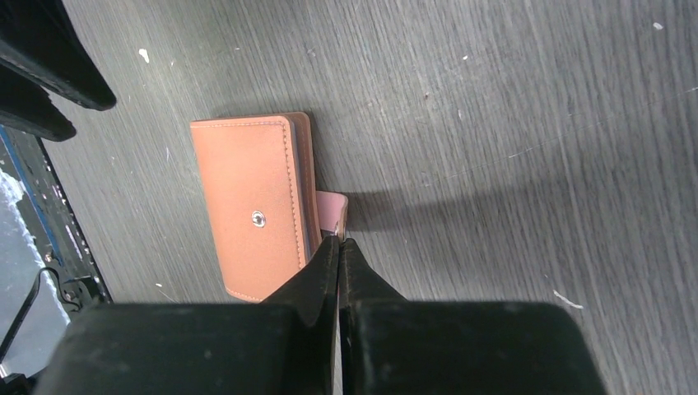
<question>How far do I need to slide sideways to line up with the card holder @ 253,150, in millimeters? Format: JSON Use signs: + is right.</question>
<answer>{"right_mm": -42}</answer>
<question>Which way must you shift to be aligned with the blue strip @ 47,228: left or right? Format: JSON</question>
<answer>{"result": "left"}</answer>
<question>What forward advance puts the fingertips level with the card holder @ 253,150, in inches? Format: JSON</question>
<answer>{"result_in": 2.0}</answer>
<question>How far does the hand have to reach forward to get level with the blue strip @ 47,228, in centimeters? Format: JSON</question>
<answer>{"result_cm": 14.1}</answer>
